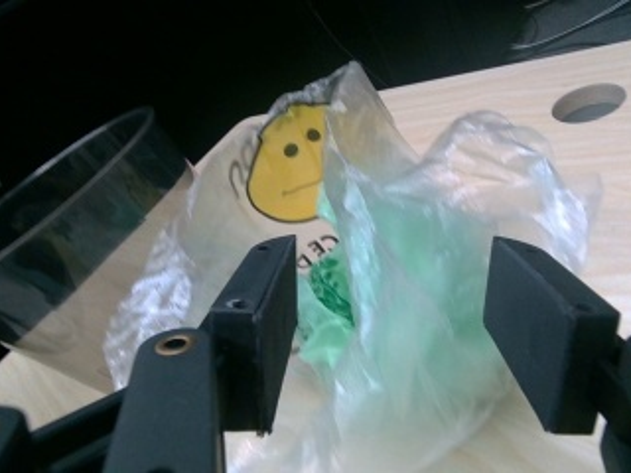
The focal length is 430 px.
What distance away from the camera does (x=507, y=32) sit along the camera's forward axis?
5.686 ft

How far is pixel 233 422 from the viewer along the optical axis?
3.10 inches

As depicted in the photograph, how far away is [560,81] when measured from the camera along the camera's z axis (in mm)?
339

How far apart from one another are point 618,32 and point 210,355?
1985mm

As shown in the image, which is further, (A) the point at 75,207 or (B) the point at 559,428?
(A) the point at 75,207

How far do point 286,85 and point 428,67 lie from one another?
53.6cm

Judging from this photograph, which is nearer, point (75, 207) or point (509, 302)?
point (509, 302)

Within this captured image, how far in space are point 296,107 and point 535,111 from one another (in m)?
0.214

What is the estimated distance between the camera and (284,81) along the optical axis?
148.7 cm

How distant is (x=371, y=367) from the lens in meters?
0.142

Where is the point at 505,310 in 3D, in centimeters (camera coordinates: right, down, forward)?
(4.2, 1.6, 9.1)

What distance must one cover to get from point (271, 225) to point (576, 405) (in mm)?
185

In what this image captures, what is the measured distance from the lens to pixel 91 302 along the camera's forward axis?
0.228 metres

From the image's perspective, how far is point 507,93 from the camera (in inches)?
14.55

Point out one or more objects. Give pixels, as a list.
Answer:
- bag (397, 267)

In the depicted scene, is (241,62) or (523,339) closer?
(523,339)

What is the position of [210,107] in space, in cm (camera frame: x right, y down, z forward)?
(-31.1, -38.6, 130.9)

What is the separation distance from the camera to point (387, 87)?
1.633m
